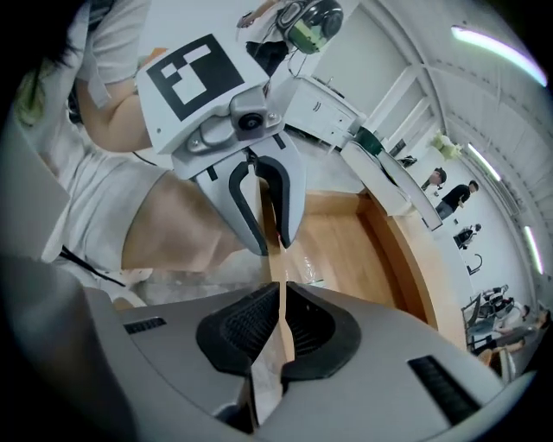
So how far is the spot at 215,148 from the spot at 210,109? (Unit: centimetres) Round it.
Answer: 3 centimetres
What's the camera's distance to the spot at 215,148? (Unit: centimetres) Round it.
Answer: 9 centimetres
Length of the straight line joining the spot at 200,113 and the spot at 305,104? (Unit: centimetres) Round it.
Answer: 186 centimetres
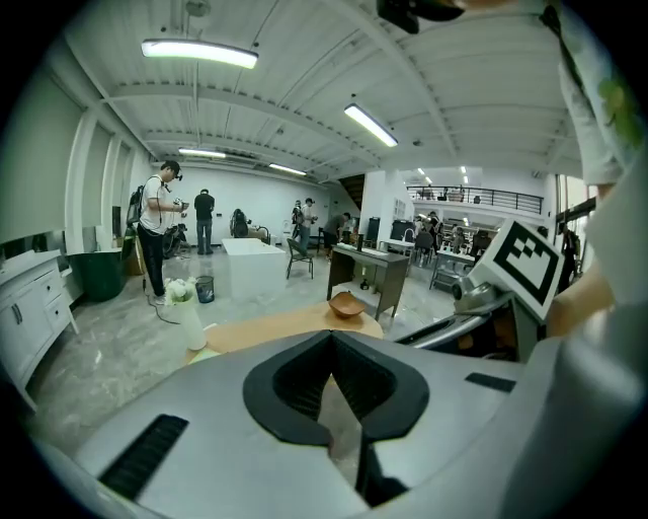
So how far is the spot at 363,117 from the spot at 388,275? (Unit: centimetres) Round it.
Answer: 207 centimetres
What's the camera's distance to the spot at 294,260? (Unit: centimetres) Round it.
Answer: 265 centimetres
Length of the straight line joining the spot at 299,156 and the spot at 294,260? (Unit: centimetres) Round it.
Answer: 309 centimetres
